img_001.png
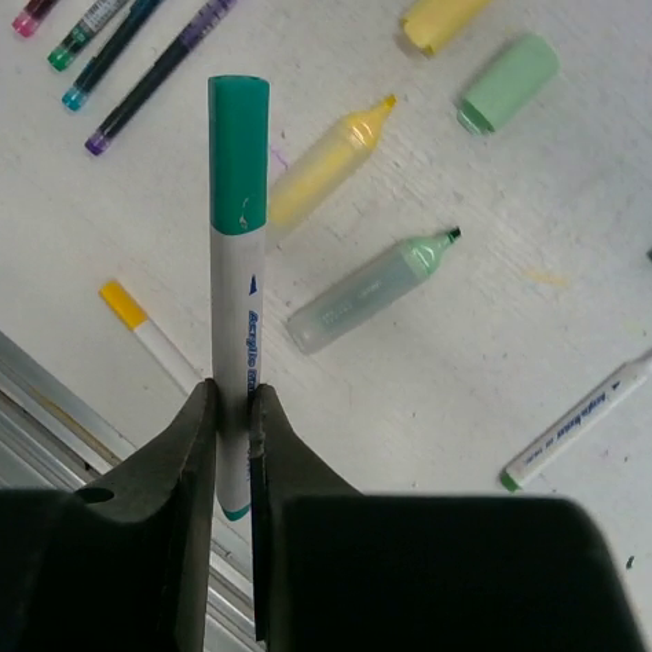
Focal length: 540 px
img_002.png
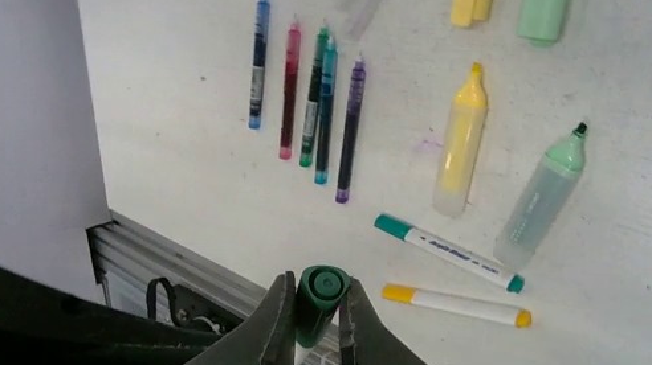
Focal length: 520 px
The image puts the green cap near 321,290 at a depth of 13.3 centimetres.
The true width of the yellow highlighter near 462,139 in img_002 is 2.3 centimetres.
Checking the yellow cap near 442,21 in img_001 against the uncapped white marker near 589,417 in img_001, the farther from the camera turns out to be the uncapped white marker.
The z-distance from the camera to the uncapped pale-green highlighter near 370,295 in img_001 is 28.2 centimetres.
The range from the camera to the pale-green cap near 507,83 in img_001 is 24.6 centimetres.
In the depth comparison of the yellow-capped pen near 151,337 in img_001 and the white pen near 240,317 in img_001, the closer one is the white pen.
